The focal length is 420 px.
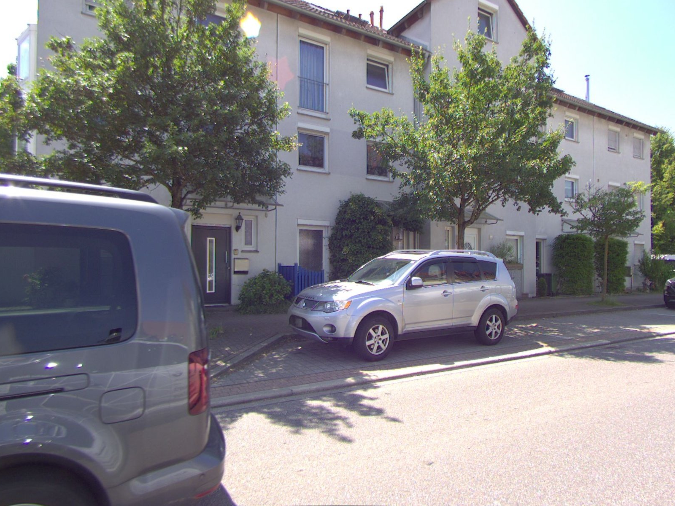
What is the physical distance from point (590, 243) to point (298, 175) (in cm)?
1299

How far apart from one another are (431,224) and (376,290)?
8.24m

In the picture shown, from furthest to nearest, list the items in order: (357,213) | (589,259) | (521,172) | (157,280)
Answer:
(589,259)
(357,213)
(521,172)
(157,280)

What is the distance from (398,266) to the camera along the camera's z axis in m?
8.42

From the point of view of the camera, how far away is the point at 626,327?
379 inches

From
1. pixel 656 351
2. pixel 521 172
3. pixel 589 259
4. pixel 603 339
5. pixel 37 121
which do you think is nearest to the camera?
pixel 37 121

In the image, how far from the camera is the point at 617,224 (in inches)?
550

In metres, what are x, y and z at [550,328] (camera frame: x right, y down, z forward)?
(4.70, 1.60, 9.09)

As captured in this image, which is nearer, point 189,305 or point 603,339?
point 189,305

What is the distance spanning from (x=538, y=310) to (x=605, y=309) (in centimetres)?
291

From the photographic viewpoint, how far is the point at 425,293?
272 inches

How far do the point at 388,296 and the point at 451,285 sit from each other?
54.6 inches

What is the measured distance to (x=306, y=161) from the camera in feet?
41.3

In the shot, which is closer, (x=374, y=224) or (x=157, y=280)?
(x=157, y=280)

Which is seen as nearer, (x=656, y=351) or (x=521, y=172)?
(x=656, y=351)

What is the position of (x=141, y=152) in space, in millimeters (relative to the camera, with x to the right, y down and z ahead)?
(-2608, -1284, 5581)

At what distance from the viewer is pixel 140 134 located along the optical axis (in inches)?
228

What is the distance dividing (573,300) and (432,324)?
962 cm

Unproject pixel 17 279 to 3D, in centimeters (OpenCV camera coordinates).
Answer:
(-134, 11, 175)

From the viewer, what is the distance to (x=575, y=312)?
1205cm

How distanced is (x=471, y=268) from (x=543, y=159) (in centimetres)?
306

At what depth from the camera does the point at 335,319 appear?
20.0 ft

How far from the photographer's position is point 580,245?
16.9 meters
